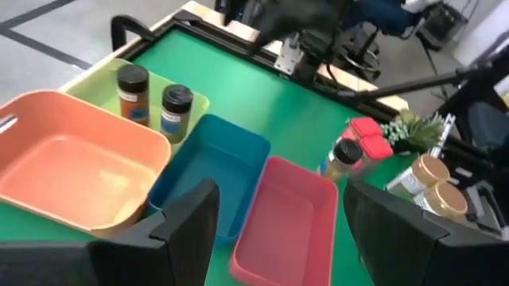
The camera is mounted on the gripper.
Report fingertip-to-jar at (131, 74) range. (in meters) Just the number. 0.353
In the eye-in-hand camera, how far vertically is the tan lid at (446, 199) from the gripper's approach line, in meters? Just the number. Positive means up. -0.169
can u tell if the tan lid at (446, 199) is left or right of gripper right
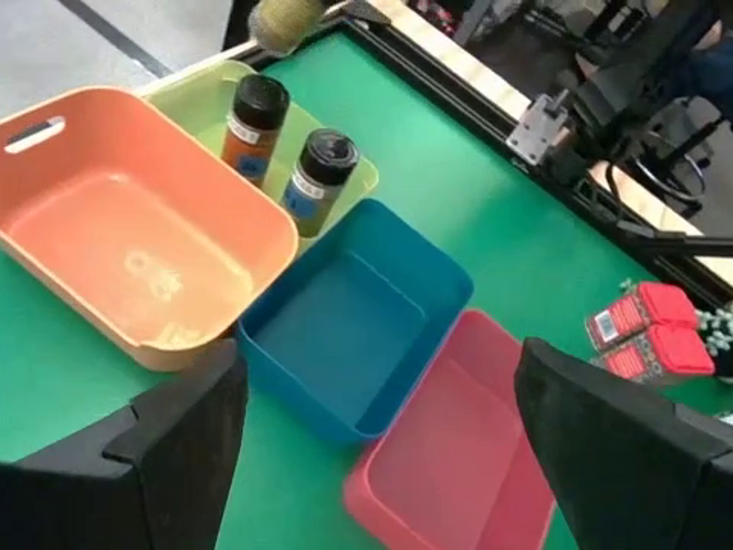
Report fingertip-to-orange tray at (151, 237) range. (in meters) Just the number. 0.349
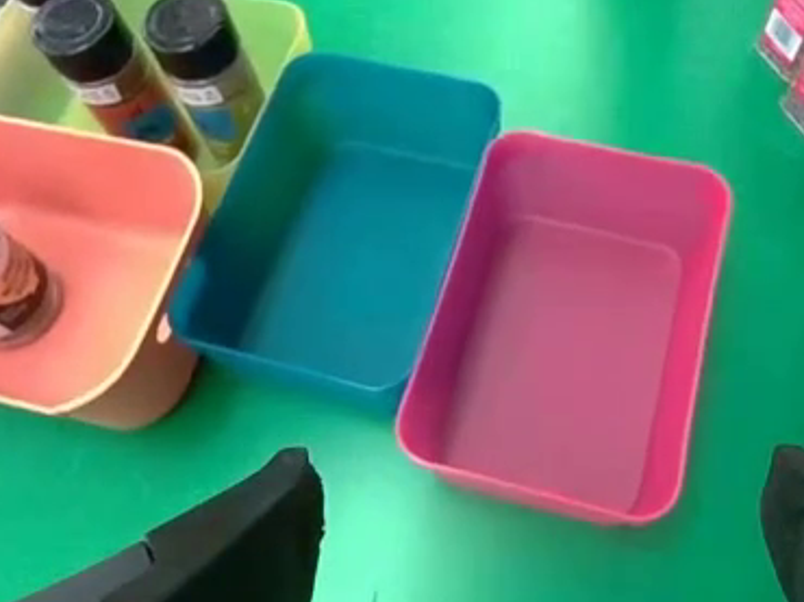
Report fingertip-to-orange tray at (94, 196) range. (in meters) Just the number. 0.402
